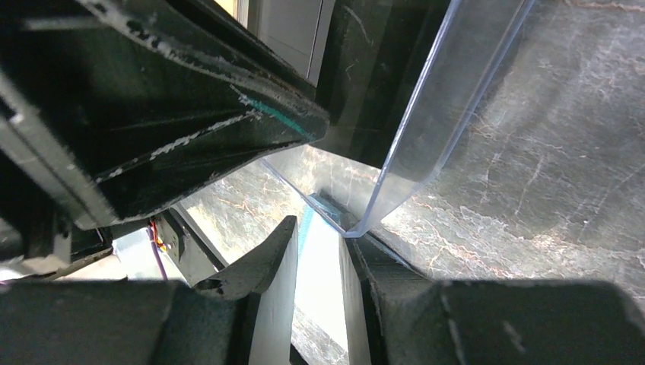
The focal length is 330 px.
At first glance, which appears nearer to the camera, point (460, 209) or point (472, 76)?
point (472, 76)

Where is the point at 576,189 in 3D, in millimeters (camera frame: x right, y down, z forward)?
(91, 2, 116)

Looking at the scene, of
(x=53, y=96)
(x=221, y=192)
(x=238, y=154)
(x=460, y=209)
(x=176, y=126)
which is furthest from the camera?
(x=221, y=192)

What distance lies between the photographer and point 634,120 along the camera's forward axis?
100 millimetres

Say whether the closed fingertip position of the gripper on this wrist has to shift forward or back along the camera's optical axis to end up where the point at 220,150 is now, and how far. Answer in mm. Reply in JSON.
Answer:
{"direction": "back", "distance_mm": 35}

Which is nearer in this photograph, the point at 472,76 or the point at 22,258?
the point at 22,258

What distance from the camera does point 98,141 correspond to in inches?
3.43

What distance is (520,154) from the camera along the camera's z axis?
0.125m

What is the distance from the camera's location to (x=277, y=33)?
0.619 ft

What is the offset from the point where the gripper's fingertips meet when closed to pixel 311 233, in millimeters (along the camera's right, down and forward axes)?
(-6, 19, 89)

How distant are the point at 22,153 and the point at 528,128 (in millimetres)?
149

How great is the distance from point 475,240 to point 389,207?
1.71 inches

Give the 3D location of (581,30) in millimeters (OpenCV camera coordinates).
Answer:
(81, -48, 101)

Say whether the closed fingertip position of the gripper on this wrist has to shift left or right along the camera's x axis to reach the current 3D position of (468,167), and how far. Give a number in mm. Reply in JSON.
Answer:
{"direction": "right", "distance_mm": 65}

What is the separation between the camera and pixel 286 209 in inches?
9.83

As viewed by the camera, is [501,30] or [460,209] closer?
[501,30]

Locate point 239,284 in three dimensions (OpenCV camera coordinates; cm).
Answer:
(-1.8, 2.2, 7.3)

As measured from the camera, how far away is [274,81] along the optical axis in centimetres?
10.0

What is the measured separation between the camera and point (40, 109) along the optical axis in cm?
6.3

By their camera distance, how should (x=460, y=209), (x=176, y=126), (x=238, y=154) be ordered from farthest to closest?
(x=460, y=209) > (x=238, y=154) > (x=176, y=126)

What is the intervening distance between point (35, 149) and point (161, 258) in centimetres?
54.3

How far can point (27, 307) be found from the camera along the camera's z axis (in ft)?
0.106

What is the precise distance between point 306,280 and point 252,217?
74 millimetres

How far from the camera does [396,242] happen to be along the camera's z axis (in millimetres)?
185

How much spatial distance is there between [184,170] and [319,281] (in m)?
0.170

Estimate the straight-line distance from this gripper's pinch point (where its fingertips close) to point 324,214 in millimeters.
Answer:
65

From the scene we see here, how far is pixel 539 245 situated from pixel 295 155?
0.144 meters
